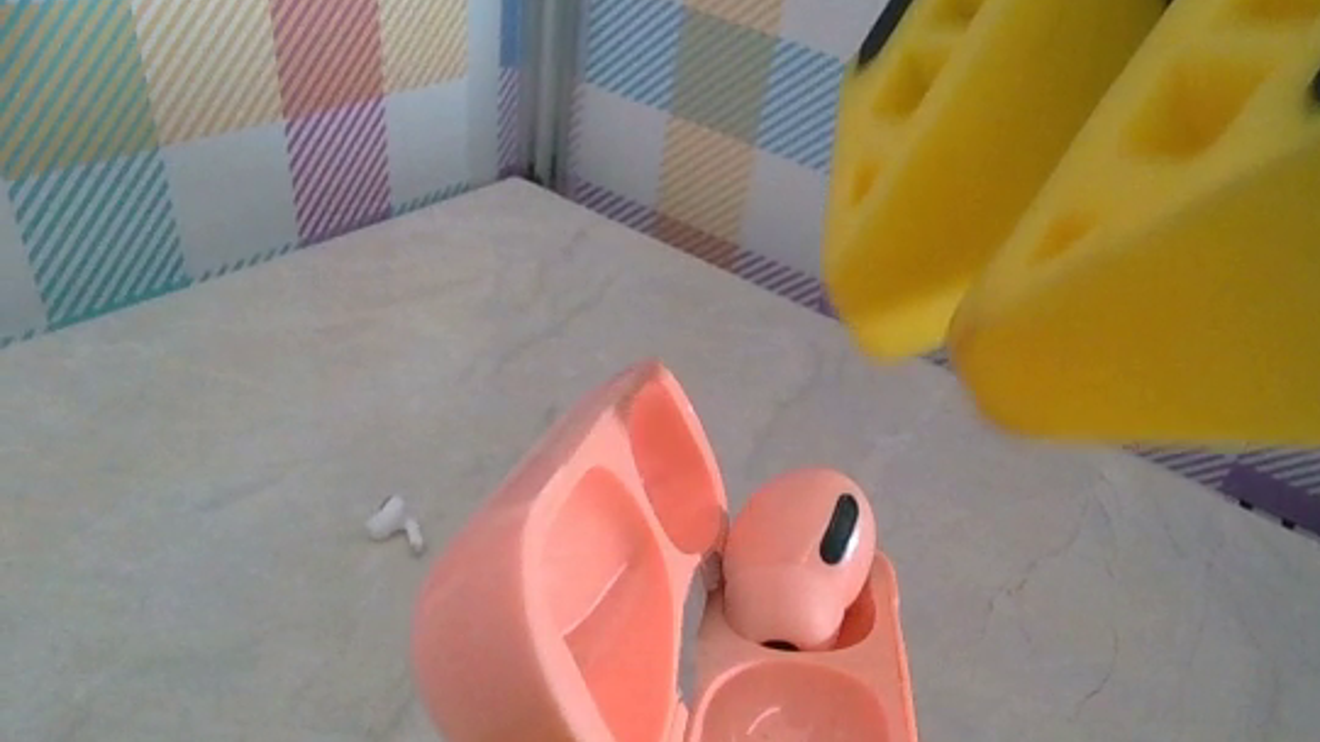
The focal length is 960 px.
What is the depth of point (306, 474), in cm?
49.1
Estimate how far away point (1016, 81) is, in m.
0.110
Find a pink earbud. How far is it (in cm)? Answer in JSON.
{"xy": [806, 538], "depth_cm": 9.1}
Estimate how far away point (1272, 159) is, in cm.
7.0
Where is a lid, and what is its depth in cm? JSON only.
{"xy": [577, 525], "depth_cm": 7.2}
